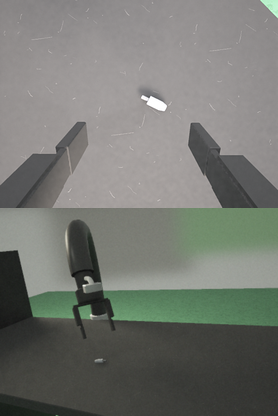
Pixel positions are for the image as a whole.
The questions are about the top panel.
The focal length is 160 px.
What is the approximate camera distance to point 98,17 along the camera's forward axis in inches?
8.95

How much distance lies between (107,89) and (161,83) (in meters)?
0.073

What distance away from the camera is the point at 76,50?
22.5cm

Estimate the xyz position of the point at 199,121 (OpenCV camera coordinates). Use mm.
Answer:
(81, 24, 215)

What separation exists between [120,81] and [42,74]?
110 millimetres

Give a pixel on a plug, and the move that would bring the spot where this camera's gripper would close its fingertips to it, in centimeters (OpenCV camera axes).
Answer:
(154, 102), offset (2.1, -2.7, 6.8)

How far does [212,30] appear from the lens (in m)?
0.223

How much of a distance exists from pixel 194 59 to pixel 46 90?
0.684ft

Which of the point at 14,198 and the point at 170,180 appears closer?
the point at 14,198

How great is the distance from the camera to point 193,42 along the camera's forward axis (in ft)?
0.729

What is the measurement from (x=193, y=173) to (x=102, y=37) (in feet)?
0.729

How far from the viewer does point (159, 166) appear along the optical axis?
0.212 meters

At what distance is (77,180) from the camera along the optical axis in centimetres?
21.3

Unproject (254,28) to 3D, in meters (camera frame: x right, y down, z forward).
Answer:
(0.159, -0.104, 0.222)

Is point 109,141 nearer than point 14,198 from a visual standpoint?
No

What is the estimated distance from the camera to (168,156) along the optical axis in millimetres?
213

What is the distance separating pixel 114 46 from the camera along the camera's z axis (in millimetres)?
224
